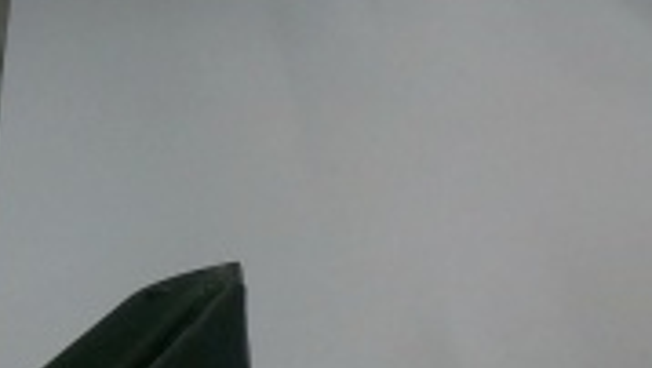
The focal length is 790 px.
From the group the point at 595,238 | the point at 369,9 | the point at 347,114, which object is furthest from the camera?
the point at 369,9

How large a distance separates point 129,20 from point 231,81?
66mm

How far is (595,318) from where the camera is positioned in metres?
0.217

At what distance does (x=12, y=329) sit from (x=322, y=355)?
0.093 metres

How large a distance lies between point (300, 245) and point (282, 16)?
12.7cm

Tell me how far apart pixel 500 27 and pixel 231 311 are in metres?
0.258

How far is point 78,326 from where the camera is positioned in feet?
0.817

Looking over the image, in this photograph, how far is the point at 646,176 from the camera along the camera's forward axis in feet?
0.829

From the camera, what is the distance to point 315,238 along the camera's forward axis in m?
0.257

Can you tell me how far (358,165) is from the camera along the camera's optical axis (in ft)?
0.910

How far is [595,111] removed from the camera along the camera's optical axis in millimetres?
279

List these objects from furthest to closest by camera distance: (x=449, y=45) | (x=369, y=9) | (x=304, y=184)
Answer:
(x=369, y=9) → (x=449, y=45) → (x=304, y=184)

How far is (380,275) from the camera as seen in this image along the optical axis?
242 millimetres

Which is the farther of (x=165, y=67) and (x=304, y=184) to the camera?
(x=165, y=67)

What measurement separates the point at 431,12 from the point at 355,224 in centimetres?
11.9

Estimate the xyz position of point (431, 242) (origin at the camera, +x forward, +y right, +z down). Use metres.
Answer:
(0.248, 0.033, 0.018)

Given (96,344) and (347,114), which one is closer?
(96,344)

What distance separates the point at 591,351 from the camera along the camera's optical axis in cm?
21.0

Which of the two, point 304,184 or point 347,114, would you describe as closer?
point 304,184

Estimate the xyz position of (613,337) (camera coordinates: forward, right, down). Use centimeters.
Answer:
(21.2, 8.1, 4.3)

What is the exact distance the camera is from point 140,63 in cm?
33.8

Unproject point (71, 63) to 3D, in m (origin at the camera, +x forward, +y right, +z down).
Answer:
(0.345, -0.097, -0.046)

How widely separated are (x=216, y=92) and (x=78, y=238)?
0.255 ft
